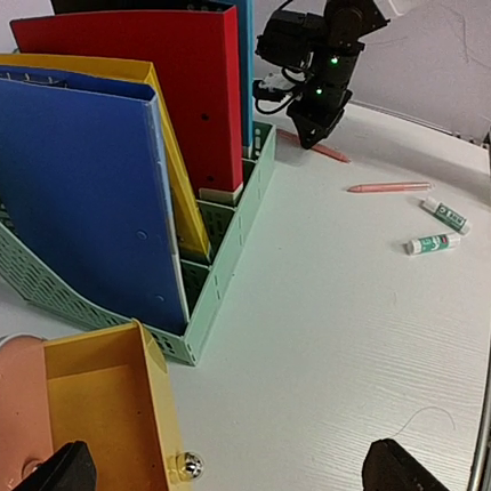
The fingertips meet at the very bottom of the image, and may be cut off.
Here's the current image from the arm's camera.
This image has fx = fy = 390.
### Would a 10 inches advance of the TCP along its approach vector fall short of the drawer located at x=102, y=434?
No

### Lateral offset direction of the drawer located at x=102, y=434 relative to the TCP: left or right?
Left, judging by the image.

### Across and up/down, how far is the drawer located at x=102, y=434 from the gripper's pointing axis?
Move 4.3 inches left and 6.8 inches down.

